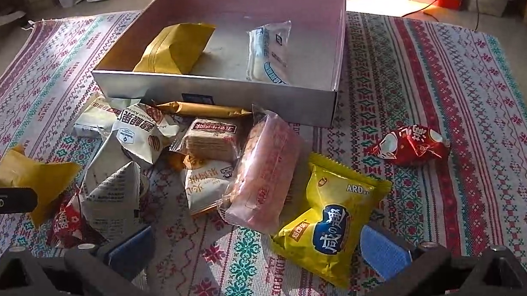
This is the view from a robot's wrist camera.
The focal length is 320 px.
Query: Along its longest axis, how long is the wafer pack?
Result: About 47 millimetres, I think.
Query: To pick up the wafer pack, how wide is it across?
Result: It's about 33 millimetres across.
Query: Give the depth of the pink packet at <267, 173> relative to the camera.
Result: Depth: 215 millimetres.
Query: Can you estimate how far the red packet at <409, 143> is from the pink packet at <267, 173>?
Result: I get 115 millimetres.
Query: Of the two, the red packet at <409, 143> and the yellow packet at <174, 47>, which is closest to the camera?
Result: Closer: the red packet
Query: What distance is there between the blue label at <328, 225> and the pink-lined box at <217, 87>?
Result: It comes to 148 millimetres.
